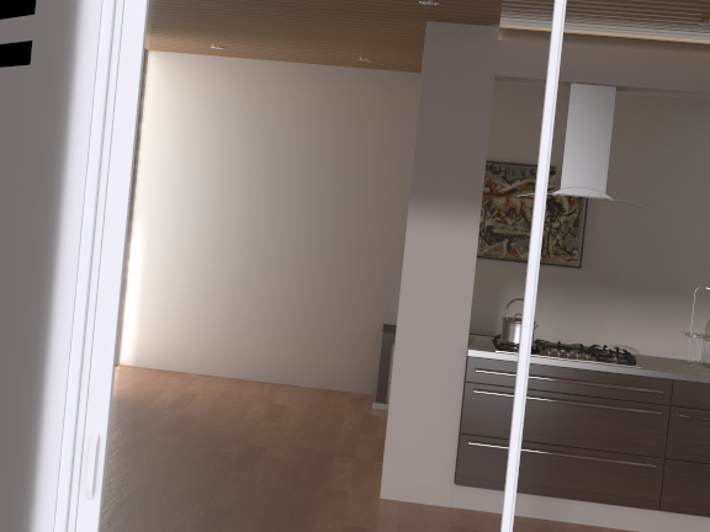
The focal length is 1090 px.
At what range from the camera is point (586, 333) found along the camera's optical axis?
29.9 ft

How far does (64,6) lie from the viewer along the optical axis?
107 inches

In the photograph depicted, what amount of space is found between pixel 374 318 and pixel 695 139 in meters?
2.96

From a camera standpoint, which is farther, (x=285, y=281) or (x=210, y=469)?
(x=285, y=281)

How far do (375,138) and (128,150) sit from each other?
6.38 m

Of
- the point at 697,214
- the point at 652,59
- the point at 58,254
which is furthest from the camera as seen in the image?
the point at 697,214

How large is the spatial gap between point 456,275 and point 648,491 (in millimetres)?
1550

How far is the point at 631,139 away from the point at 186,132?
3.66 metres

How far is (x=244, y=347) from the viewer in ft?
30.4

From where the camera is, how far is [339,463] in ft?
22.8

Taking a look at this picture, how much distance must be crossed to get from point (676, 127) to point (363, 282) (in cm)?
281

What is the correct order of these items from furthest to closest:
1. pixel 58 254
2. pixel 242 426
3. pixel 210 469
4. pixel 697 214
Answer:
pixel 697 214 > pixel 242 426 > pixel 210 469 > pixel 58 254

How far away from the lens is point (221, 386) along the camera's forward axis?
890cm

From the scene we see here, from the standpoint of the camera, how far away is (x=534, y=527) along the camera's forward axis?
6.10m

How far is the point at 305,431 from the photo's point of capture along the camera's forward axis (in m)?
7.68

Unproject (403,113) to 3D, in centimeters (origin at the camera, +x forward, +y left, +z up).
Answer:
(904, -40, 126)

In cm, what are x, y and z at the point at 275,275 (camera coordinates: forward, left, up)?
(919, 67, -8)

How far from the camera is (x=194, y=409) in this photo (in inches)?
314

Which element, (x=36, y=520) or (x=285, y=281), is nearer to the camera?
(x=36, y=520)

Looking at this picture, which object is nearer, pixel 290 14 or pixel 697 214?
pixel 290 14

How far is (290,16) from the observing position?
6.36m

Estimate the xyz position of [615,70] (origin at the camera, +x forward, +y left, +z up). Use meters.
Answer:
(6.06, -1.42, 1.07)

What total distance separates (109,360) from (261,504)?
3278 mm
